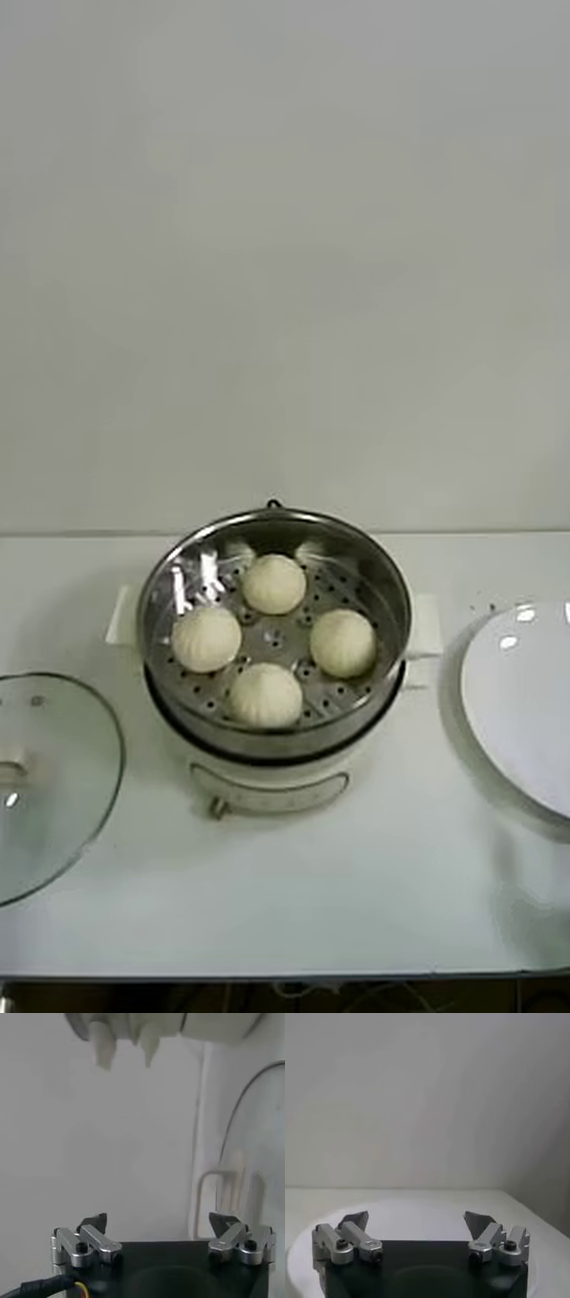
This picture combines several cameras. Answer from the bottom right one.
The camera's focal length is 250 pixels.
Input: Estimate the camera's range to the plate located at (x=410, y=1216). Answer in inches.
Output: Around 17.8in.
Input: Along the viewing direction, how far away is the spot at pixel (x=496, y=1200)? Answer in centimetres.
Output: I'd say 60.9cm.
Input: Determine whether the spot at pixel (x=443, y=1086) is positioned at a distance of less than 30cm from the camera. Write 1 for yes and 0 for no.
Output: 0
